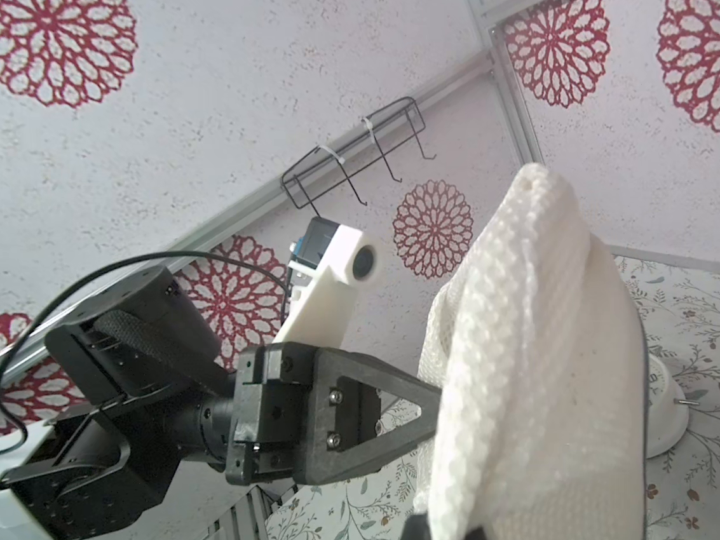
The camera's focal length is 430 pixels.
In camera coordinates, pixel <290, 126> has a depth of 68.1 centimeters.
The range from the camera to pixel <627, 183> is 65.4 centimeters.
In the real scene, pixel <68, 389> and pixel <232, 244> are separated by 27.3 centimeters, point to point.
The estimated depth of pixel <227, 305> from the camera is 70.0 centimeters.
Relative to pixel <54, 431>, pixel <68, 389> is further back by 31.9 centimeters.
A string stretched from pixel <82, 75> to pixel <54, 431> would measure 43.7 centimeters.
